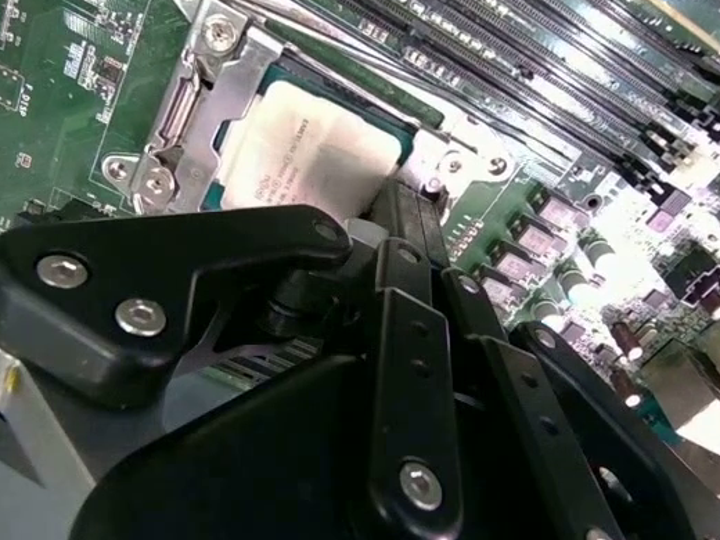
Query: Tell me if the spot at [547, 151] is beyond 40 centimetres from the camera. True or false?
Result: False
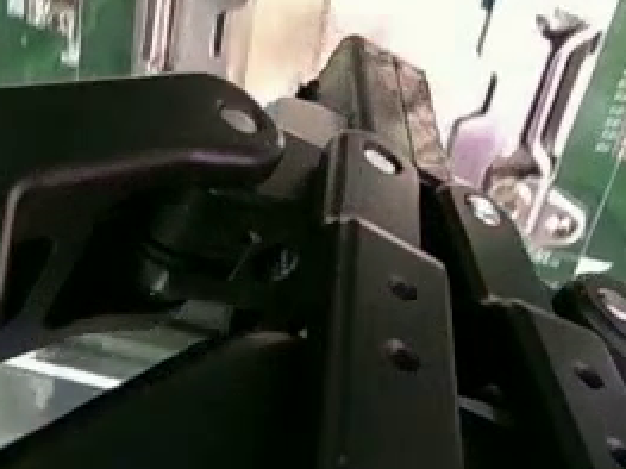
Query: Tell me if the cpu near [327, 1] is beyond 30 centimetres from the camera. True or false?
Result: False
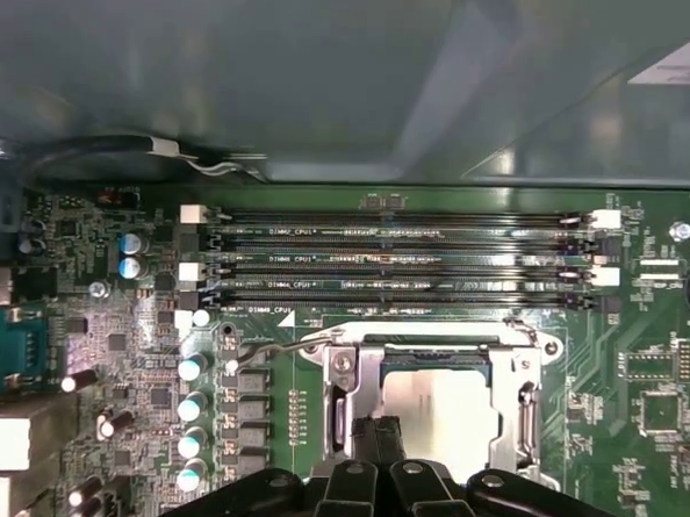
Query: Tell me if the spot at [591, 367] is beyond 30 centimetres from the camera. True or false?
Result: False
